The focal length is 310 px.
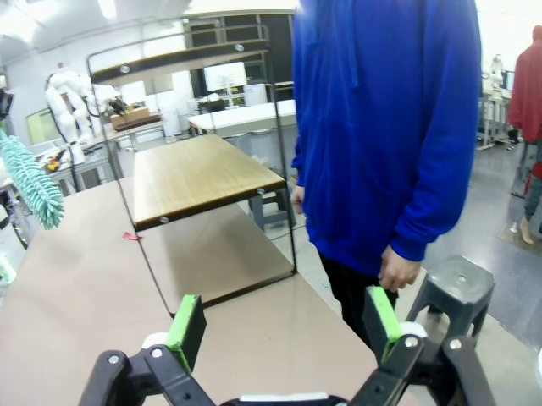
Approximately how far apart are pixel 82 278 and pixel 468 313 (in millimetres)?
1144

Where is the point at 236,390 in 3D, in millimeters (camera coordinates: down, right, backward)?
(205, -40, -302)

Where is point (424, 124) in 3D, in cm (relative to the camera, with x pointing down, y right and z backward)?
(-13.3, 23.9, -42.2)

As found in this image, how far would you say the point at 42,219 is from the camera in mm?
518

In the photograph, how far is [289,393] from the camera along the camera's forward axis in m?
0.291

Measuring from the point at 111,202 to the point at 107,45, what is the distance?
6.083m

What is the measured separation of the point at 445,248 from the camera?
5.613 ft

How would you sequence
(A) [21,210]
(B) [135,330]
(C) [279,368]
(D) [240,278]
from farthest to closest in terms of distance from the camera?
(A) [21,210] → (D) [240,278] → (B) [135,330] → (C) [279,368]

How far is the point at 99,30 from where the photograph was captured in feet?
15.090

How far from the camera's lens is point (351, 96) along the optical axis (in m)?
0.457

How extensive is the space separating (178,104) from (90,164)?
4700 mm

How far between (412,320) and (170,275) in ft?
3.332

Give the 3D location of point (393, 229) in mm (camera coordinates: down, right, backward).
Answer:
(36, 222, -525)

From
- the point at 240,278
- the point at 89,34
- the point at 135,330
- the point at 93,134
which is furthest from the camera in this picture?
the point at 89,34

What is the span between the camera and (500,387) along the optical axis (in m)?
0.804

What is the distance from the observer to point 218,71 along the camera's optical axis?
16.977 feet

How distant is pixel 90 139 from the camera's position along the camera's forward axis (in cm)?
222.0

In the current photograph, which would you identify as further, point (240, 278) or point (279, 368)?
point (240, 278)

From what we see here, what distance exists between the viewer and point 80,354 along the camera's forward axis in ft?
1.139

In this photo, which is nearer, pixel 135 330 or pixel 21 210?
pixel 135 330

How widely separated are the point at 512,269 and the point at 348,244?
59.59 inches

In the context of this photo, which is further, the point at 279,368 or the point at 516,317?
the point at 516,317

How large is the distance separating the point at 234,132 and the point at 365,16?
1559 mm
